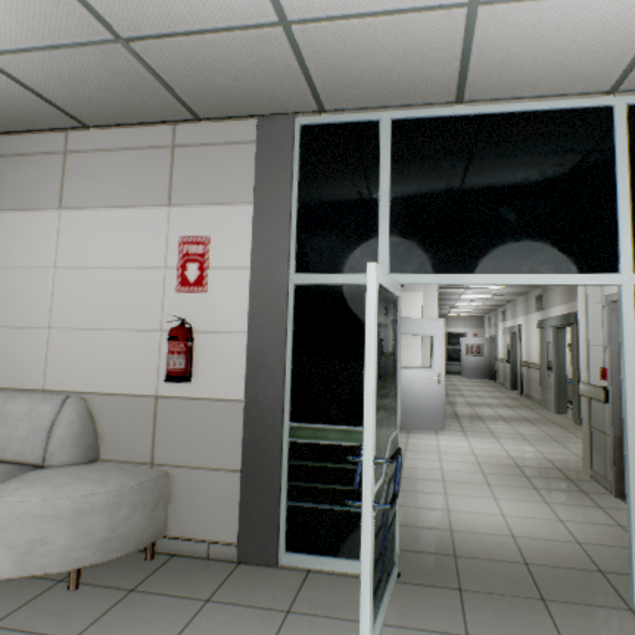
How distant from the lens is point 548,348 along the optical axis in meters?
12.1

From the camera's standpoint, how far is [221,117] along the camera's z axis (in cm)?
364

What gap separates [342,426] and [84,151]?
3.12 meters

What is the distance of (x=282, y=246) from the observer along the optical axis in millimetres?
3522

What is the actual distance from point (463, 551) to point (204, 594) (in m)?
1.92

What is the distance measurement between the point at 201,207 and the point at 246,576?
8.76ft

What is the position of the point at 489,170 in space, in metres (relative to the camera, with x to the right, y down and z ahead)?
(1.24, -1.06, 3.27)

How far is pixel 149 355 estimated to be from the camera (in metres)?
3.74

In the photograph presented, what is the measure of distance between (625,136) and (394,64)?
1668 mm

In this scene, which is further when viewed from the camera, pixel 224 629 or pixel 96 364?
pixel 96 364

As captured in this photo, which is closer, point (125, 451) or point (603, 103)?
point (603, 103)

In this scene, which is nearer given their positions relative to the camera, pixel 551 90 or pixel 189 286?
pixel 551 90

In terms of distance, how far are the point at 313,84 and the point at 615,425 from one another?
4.68 meters

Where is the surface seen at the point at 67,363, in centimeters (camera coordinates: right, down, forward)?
(-200, 35, 389)

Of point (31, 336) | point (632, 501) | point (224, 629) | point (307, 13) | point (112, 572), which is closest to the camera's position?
point (307, 13)

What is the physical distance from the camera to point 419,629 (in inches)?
105

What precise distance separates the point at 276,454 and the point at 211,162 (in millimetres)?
2293

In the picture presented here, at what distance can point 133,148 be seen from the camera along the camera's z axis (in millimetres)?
3886

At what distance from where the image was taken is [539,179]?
3.20m

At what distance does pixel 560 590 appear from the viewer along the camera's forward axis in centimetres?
311

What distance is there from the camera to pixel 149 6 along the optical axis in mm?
2434

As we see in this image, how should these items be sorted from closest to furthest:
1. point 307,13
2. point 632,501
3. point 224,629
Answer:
1. point 307,13
2. point 224,629
3. point 632,501

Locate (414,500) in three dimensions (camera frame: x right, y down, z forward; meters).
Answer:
(0.99, 1.83, 4.84)
